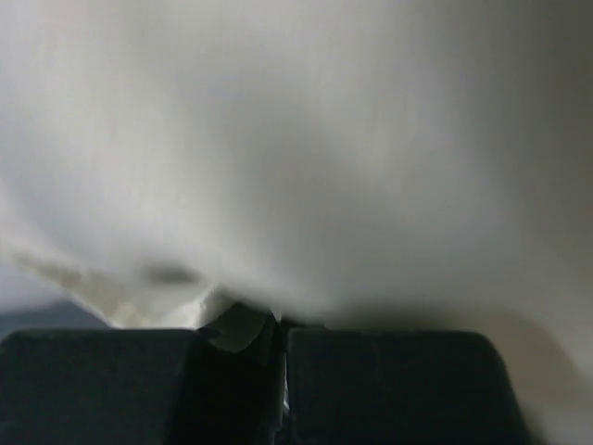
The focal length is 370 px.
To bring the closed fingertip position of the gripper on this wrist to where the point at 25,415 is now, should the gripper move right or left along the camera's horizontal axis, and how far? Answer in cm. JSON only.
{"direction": "left", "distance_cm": 1.8}

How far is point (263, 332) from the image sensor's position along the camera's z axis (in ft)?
0.25

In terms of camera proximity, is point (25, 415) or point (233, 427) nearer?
point (25, 415)

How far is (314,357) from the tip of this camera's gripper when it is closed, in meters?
0.12

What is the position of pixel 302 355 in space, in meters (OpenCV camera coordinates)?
(0.000, 0.012, 0.033)

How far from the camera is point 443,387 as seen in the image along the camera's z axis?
3.1 cm

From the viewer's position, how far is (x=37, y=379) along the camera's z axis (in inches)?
1.24

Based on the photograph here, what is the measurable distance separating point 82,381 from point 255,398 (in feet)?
0.11

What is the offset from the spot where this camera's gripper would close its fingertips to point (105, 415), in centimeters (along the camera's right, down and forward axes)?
(-1.1, -0.2, -12.0)

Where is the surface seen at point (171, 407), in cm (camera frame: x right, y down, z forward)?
(-1.1, 1.6, 3.1)

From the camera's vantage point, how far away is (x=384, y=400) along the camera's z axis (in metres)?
0.03

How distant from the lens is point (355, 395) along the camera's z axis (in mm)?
30

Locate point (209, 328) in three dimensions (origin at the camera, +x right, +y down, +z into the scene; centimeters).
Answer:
(-2.0, 2.3, 7.8)

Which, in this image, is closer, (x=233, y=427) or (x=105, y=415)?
(x=105, y=415)

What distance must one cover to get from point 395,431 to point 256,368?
2.7cm

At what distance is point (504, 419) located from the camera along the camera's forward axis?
0.03m

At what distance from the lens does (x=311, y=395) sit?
3.0 cm

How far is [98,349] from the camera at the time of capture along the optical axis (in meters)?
0.03

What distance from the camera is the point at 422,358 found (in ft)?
0.11
